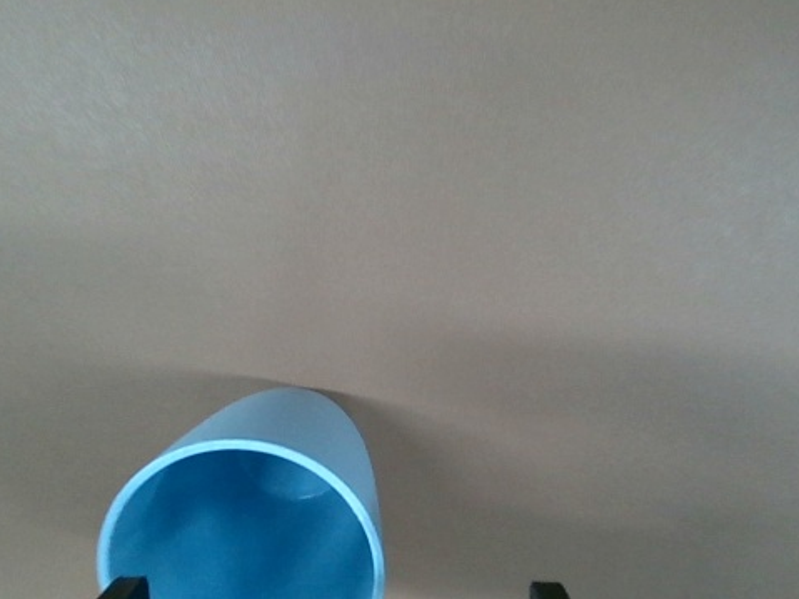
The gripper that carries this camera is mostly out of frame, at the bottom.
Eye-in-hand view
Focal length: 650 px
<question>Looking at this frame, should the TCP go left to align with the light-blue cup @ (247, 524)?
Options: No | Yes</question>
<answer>Yes</answer>
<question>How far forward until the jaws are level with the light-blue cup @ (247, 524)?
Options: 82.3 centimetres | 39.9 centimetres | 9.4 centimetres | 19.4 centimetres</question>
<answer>9.4 centimetres</answer>
